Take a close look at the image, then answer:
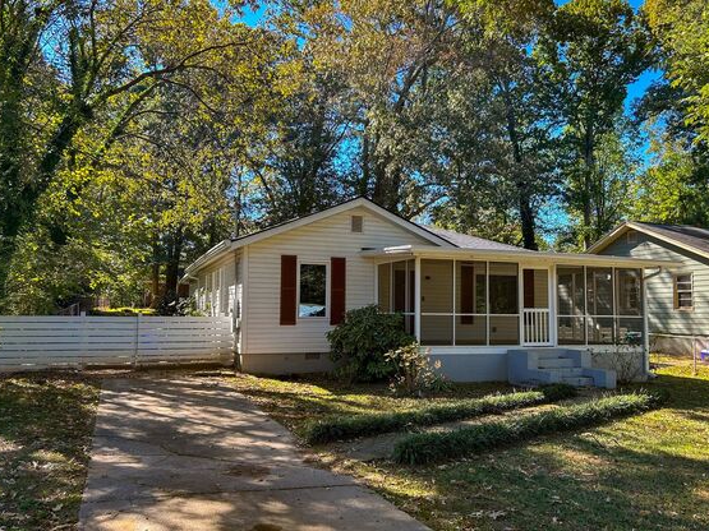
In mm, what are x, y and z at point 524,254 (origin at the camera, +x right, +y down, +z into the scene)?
(3698, -236, 12628)

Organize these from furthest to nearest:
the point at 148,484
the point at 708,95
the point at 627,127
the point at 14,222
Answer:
the point at 627,127 > the point at 14,222 > the point at 708,95 > the point at 148,484

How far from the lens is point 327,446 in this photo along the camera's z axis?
6.71m

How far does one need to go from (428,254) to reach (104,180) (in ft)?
26.7

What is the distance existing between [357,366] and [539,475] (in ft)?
21.3

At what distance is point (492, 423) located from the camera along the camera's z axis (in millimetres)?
7358

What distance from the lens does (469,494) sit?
4.95 meters

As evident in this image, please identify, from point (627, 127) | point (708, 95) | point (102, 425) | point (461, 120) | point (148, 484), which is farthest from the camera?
point (627, 127)

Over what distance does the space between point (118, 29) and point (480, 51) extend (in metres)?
14.6

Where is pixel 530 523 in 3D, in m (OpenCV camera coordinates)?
(1.28, 1.88, 4.23)

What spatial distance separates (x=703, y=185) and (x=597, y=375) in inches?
823

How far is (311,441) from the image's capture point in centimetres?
677

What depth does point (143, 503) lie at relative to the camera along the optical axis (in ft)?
14.8

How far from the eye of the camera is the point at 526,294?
15079 millimetres

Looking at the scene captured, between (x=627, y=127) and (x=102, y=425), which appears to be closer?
(x=102, y=425)

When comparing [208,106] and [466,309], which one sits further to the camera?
[466,309]

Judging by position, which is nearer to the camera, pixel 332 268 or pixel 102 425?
pixel 102 425

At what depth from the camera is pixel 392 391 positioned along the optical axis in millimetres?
10812

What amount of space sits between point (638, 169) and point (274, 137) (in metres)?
27.4

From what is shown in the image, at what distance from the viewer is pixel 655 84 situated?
2846 cm

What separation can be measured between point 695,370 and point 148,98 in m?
17.1

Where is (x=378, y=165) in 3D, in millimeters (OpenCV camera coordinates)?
(1042, -4288, 24895)

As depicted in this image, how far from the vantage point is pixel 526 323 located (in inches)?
541
